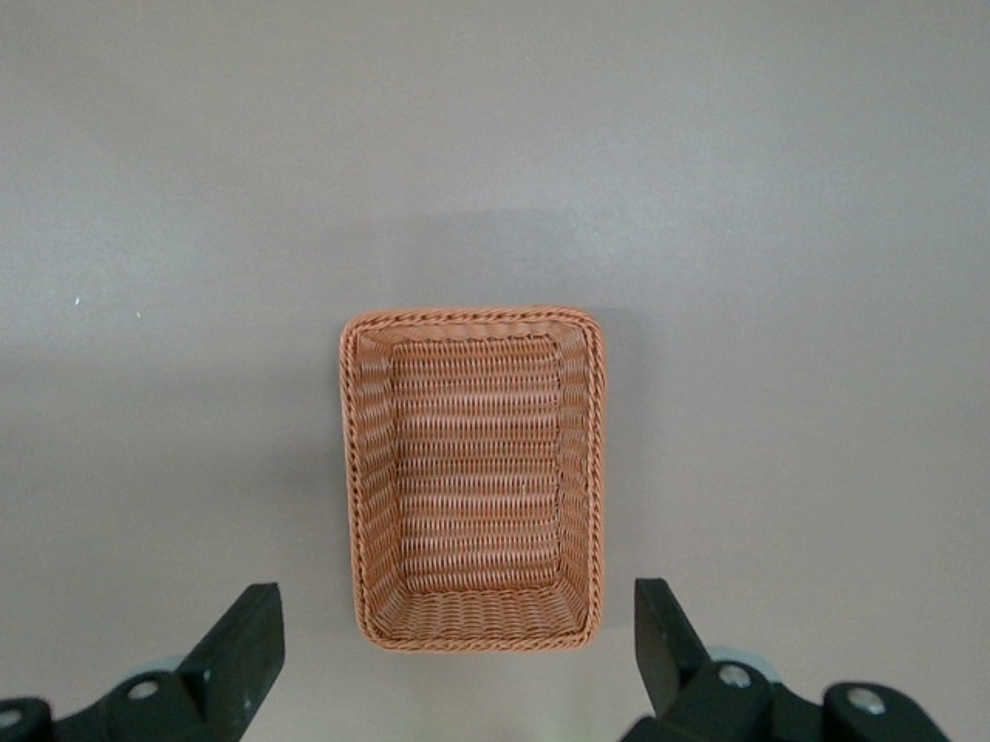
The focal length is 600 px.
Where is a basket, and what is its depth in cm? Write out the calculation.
Position in the image: (475, 405)
Edges: (471, 310), (479, 650)
Apparent size = √((479 − 471)² + (650 − 310)²) = 340 px
Physical size ≈ 34.1 cm
Depth = focal length × physical size ÷ apparent size = 600 × 34.1 ÷ 340 = 60.2 cm
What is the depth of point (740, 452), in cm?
61.8
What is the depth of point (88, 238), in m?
0.609
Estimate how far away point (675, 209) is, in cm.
58.5
